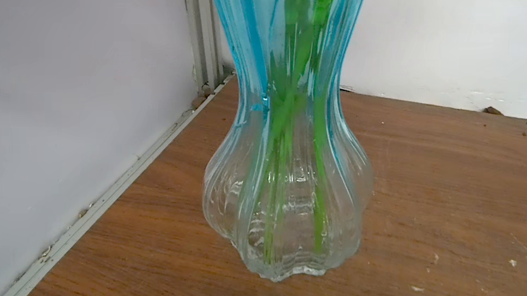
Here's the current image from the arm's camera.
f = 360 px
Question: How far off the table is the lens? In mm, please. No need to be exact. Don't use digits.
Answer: Two hundred seventeen millimetres.

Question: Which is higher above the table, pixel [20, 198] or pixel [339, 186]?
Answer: Pixel [339, 186].

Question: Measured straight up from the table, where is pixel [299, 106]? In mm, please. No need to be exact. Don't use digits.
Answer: One hundred twenty-four millimetres.

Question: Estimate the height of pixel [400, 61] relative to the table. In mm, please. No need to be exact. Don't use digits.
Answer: Twenty-eight millimetres.

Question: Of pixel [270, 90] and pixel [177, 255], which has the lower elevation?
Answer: Pixel [177, 255].

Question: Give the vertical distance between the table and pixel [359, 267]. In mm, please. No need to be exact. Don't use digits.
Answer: Zero millimetres.

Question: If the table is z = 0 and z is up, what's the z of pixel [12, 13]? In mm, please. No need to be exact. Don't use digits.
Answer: One hundred forty-two millimetres.

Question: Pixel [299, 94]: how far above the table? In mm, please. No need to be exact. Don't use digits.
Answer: One hundred thirty millimetres.

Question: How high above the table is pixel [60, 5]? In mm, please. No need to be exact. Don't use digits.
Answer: One hundred thirty-six millimetres.

